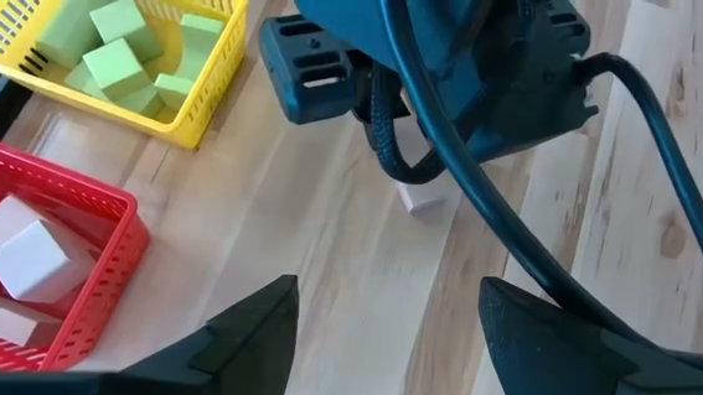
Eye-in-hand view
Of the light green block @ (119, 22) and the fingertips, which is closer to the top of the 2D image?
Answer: the light green block @ (119, 22)
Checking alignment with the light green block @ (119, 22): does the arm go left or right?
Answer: left
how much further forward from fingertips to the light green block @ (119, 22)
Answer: 20.9 cm
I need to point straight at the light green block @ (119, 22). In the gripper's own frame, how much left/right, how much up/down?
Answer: left 17.8 cm, then up 9.4 cm
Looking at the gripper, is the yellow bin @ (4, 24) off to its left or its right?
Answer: left
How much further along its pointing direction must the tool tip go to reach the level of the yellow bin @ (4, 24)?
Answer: 19.1 cm
